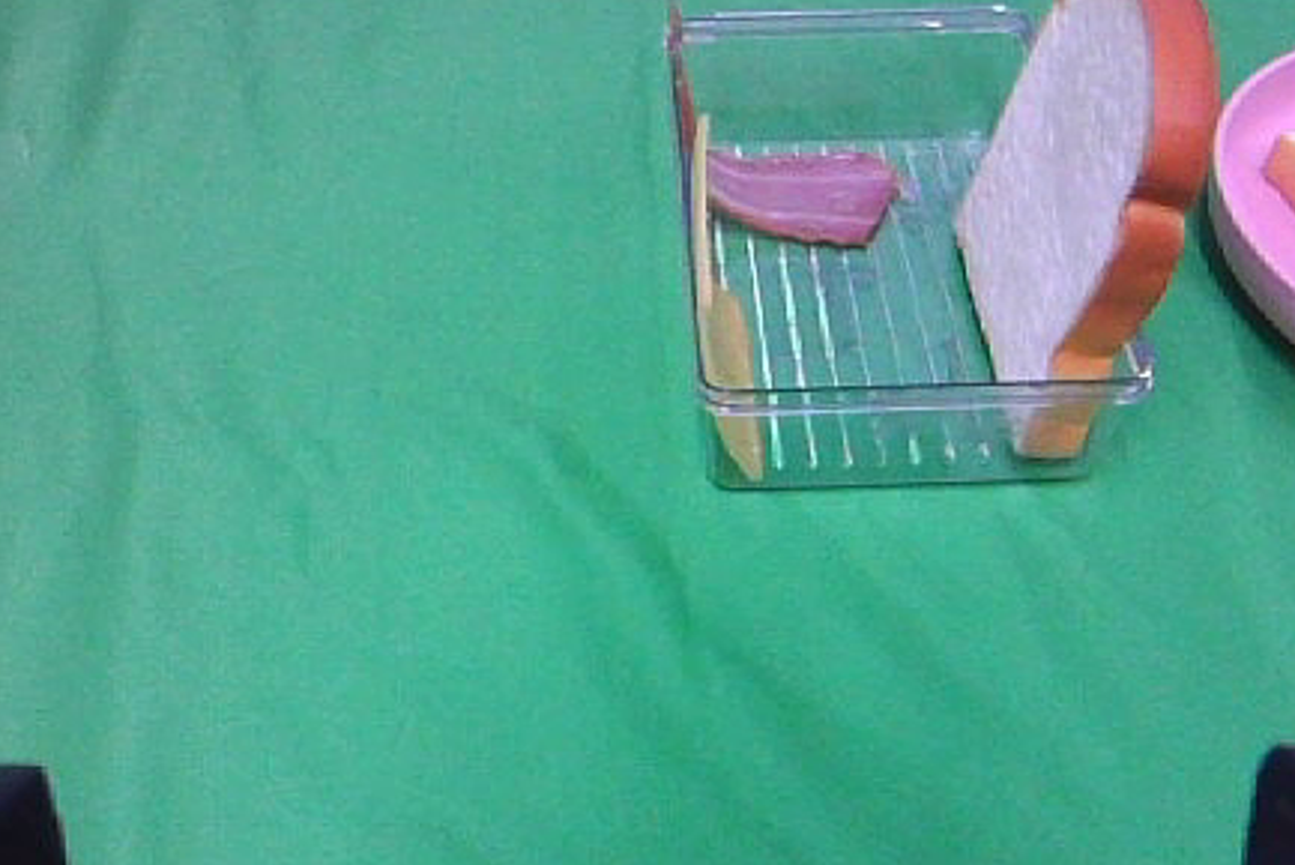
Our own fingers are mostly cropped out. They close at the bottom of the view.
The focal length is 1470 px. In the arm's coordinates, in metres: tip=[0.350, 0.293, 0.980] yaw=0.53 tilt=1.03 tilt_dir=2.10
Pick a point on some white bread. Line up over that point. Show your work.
White bread: at (1093, 169)
Spot straight below the gripper: below the image
Error right in the image ≈ 0.129 m
Error up in the image ≈ 0.273 m
Image right, in the arm's axes = (cos(yaw), sin(yaw)) = (cos(0.53), sin(0.53)) = (0.863, 0.506)
Image up, in the arm's axes = (-sin(yaw), cos(yaw)) = (-0.506, 0.863)
Move = error right × image right + error up × image up = 0.129 × (0.863, 0.506) + 0.273 × (-0.506, 0.863) = (-0.027, 0.301) m
Goal = tip + move = (0.350, 0.293) + (-0.027, 0.301) = (0.323, 0.594) m
Length of the move = √((-0.027)² + 0.301²) = 0.302 m
Lined up to begin with (within 0.02 m)? 0.302 ≥ 0.02, so no
